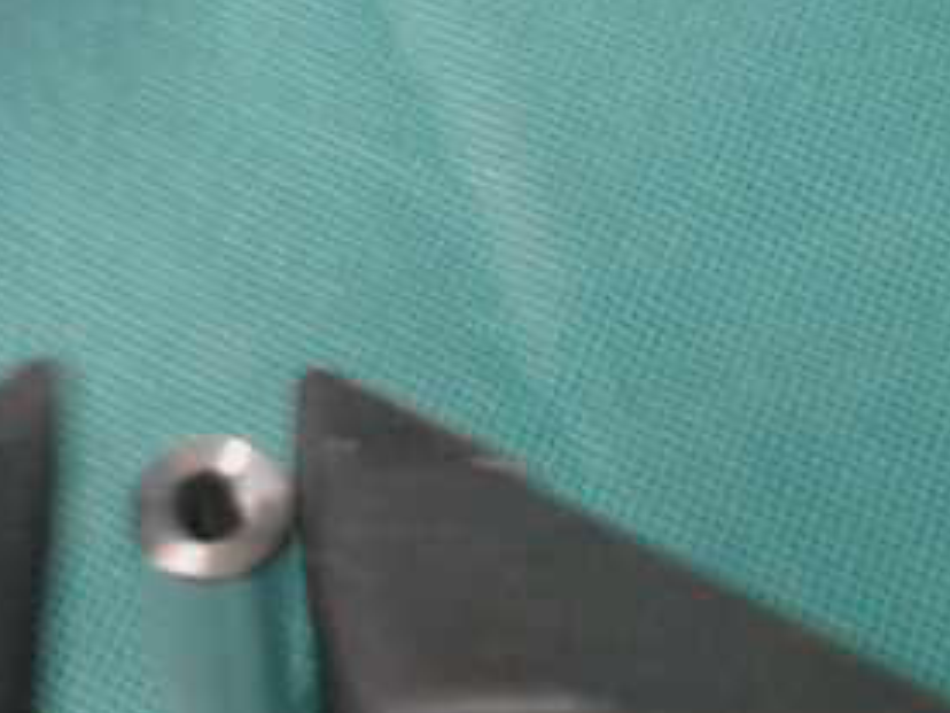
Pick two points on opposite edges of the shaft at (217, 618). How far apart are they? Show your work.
Actual span ~ 1.0 cm
Edges: (142, 618), (277, 618)
Span in the image = 277 - 142 = 135 px
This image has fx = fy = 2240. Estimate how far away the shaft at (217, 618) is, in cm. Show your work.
Distance = focal length * actual span / span in the image = 2240 * 1.0 / 135 = 16.6 cm
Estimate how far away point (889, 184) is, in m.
0.229
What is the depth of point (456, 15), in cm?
24.2
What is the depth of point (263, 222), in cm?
23.0
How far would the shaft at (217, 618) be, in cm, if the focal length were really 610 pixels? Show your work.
Distance = focal length * actual span / span in the image = 610 * 1.0 / 135 = 4.5 cm
